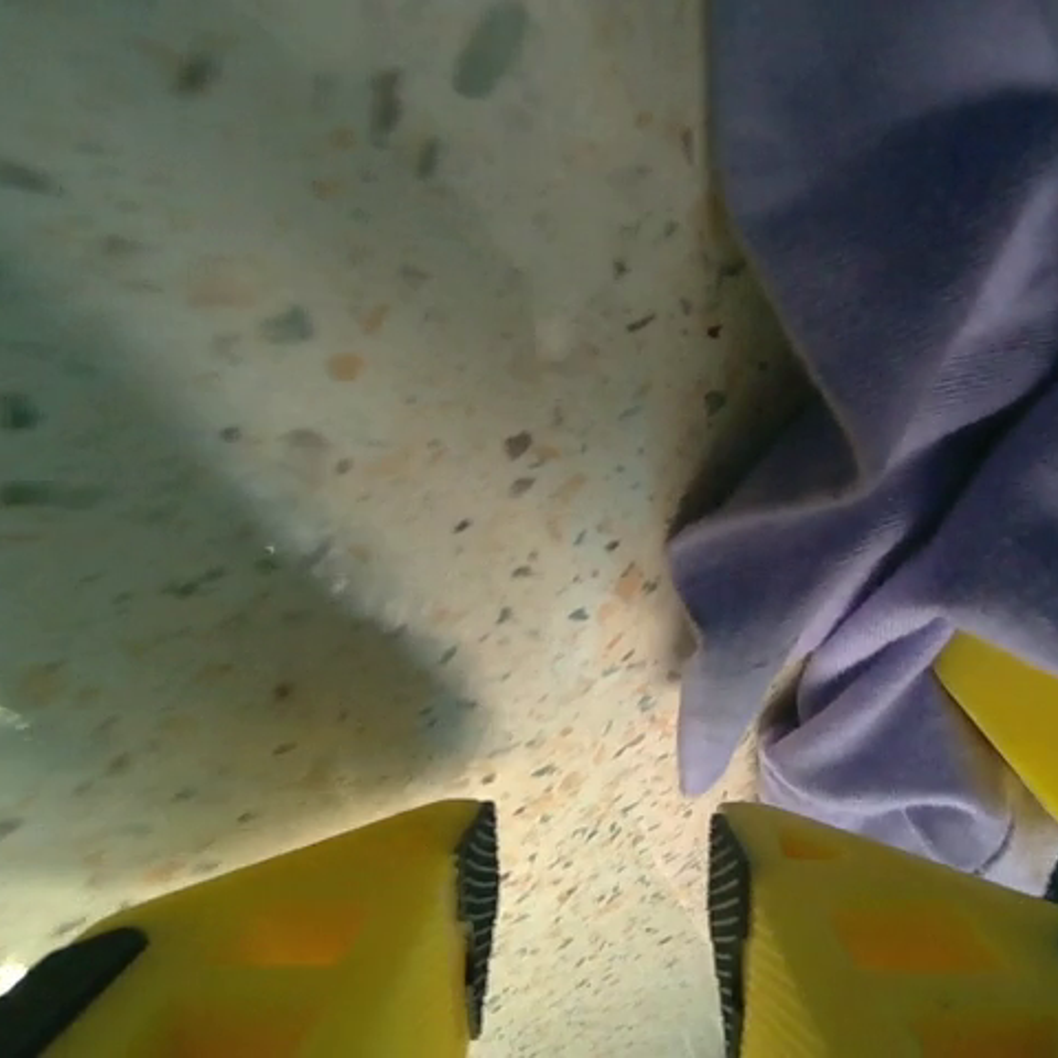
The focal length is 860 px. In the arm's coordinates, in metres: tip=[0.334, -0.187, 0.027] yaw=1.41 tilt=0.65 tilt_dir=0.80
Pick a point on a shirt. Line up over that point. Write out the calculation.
Shirt: at (986, 397)
Where the gripper would land: (533, 736)
Error right in the picture: about 0.053 m
Error up in the picture: about 0.034 m
Picture right, in the arm's axes = (cos(yaw), sin(yaw)) = (cos(1.41), sin(1.41)) = (0.160, 0.987)
Picture up, in the arm's axes = (-sin(yaw), cos(yaw)) = (-0.987, 0.160)
Move = error right * picture right + error up * picture up = 0.053 * (0.160, 0.987) + 0.034 * (-0.987, 0.160) = (-0.025, 0.058) m
Target = tip + move = (0.334, -0.187) + (-0.025, 0.058) = (0.309, -0.129) m
Length of the move = sqrt((-0.025)^2 + 0.058^2) = 0.063 m
Lined up to begin with (within 0.02 m)? 0.063 >= 0.02, so no
